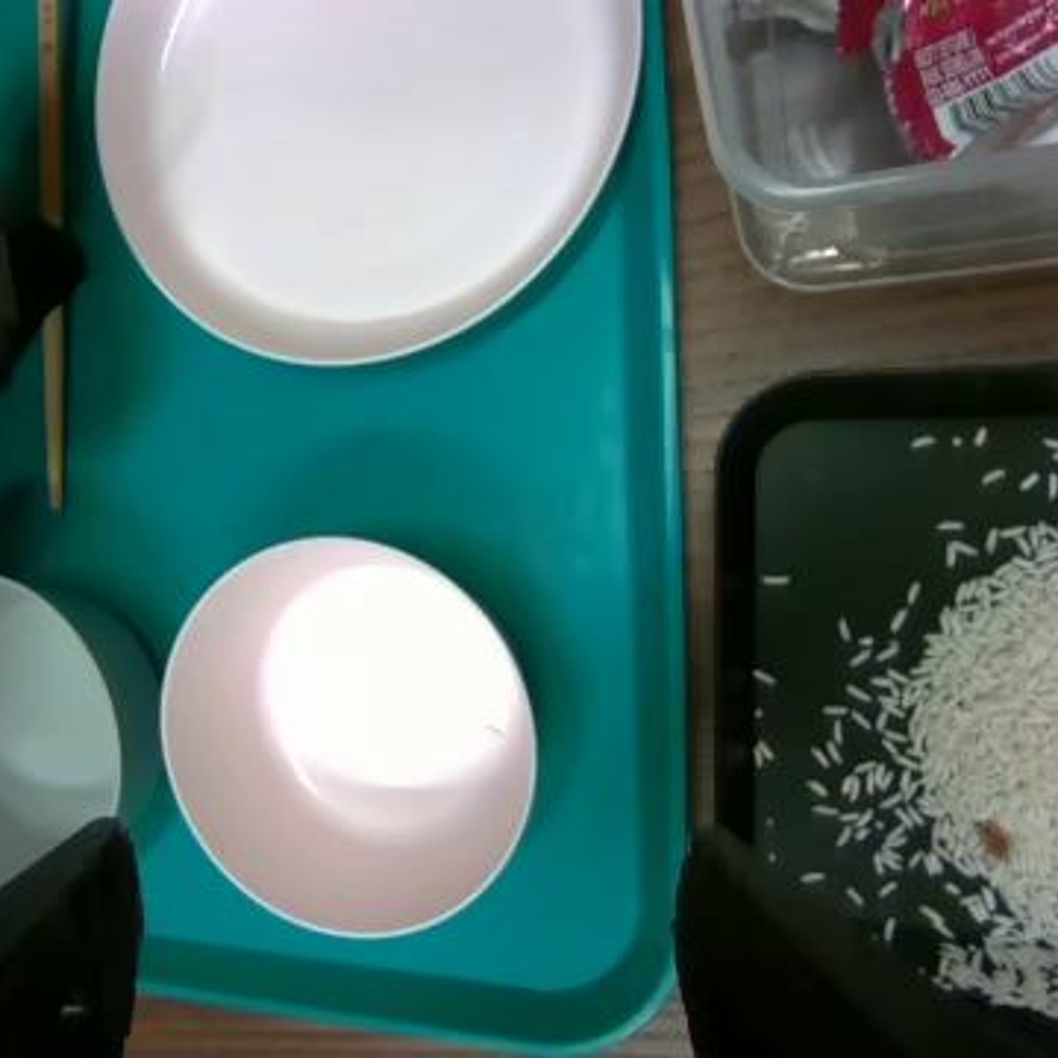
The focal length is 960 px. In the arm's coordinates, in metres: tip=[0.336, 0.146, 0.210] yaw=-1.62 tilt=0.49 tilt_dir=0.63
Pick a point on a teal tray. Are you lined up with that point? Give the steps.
Teal tray: at (480, 454)
Spot straight below the gripper: (626, 603)
Gap right in the picture ≈ -0.048 m
Gap up in the picture ≈ 0.047 m
Picture right, in the arm's axes = (cos(yaw), sin(yaw)) = (cos(-1.62), sin(-1.62)) = (-0.049, -0.999)
Picture up, in the arm's axes = (-sin(yaw), cos(yaw)) = (0.999, -0.049)
Move = gap right × picture right + gap up × picture up = -0.048 × (-0.049, -0.999) + 0.047 × (0.999, -0.049) = (0.049, 0.046) m
Target = tip + move = (0.336, 0.146) + (0.049, 0.046) = (0.385, 0.192) m
Distance to move = √(0.049² + 0.046²) = 0.067 m
Lined up (within 0.02 m)? 0.067 ≥ 0.02, so no
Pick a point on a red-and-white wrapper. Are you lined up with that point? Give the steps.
Red-and-white wrapper: at (983, 57)
Spot straight below the gripper: (626, 603)
Gap right in the picture ≈ 0.083 m
Gap up in the picture ≈ 0.135 m
Picture right, in the arm's axes = (cos(yaw), sin(yaw)) = (cos(-1.62), sin(-1.62)) = (-0.049, -0.999)
Picture up, in the arm's axes = (-sin(yaw), cos(yaw)) = (0.999, -0.049)
Move = gap right × picture right + gap up × picture up = 0.083 × (-0.049, -0.999) + 0.135 × (0.999, -0.049) = (0.131, -0.090) m
Target = tip + move = (0.336, 0.146) + (0.131, -0.090) = (0.467, 0.056) m
Distance to move = √(0.131² + (-0.090)²) = 0.159 m
Lined up (within 0.02 m)? 0.159 ≥ 0.02, so no
